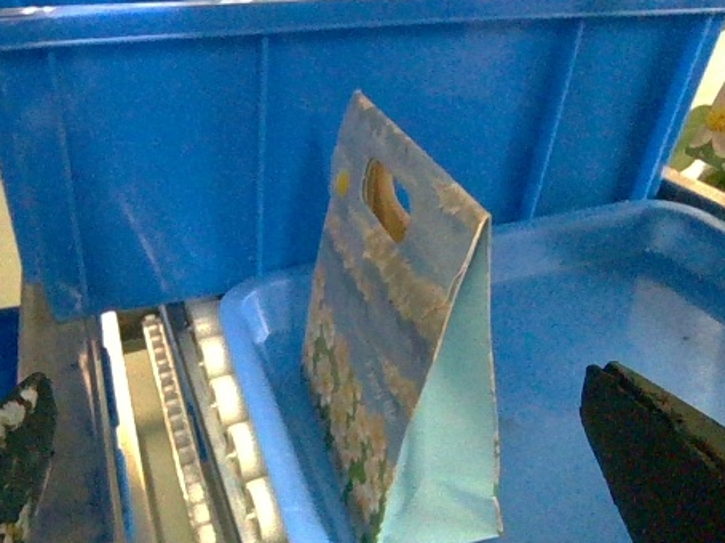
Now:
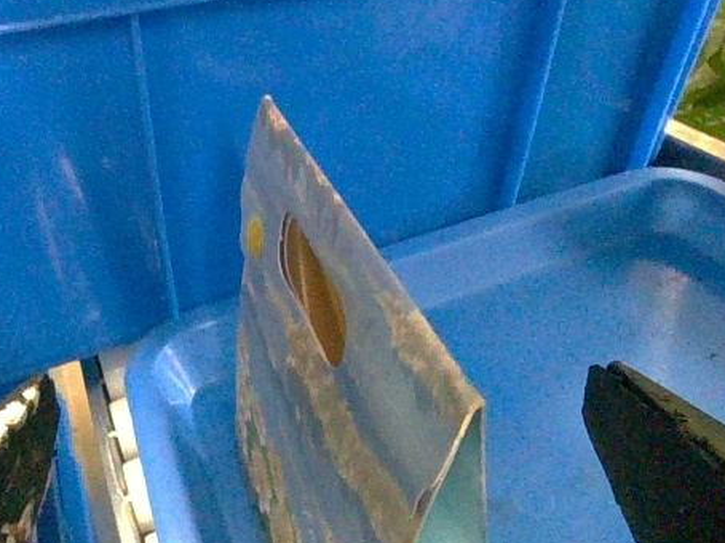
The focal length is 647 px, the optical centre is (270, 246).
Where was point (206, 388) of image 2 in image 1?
[275, 333]
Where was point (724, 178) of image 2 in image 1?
[708, 210]
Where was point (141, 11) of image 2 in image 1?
[271, 35]
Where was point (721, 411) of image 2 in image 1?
[688, 378]
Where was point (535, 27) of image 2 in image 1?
[552, 76]
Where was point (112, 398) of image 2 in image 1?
[202, 336]
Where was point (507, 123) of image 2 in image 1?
[527, 150]
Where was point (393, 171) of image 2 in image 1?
hidden
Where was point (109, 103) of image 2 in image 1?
[238, 99]
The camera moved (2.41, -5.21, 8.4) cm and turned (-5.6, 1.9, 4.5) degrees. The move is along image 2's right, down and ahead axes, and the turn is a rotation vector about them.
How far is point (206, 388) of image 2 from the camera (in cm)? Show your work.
Same point in image 1: (275, 333)
Lens distortion: small
Without the rotation = (275, 333) rotated by (5.6, -1.9, -4.5) degrees = (258, 270)
Disparity in y = 270 - 388 = -118 px
Pixels from centre = 270 - 246 = 24 px
Depth = (focal length * move down - pixels from centre * move ahead) / disparity = (647 * (-5.21) - 24 * 8.4) / (-118) = (-3370.87 - 201.6) / (-118) = -3572.47 / (-118) = 30.3 cm
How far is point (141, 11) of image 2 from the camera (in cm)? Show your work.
Same point in image 1: (271, 35)
Lens distortion: small
Without the rotation = (271, 35) rotated by (5.6, -1.9, -4.5) degrees = (229, -36)
Disparity in x = 229 - 141 = 88 px
Pixels from centre = 229 - 270 = -41 px
Depth = (focal length * move right - pixels from centre * move ahead) / disparity = (647 * 2.41 - (-41) * 8.4) / 88 = (1559.27 - (-344.4)) / 88 = 1903.67 / 88 = 21.6 cm
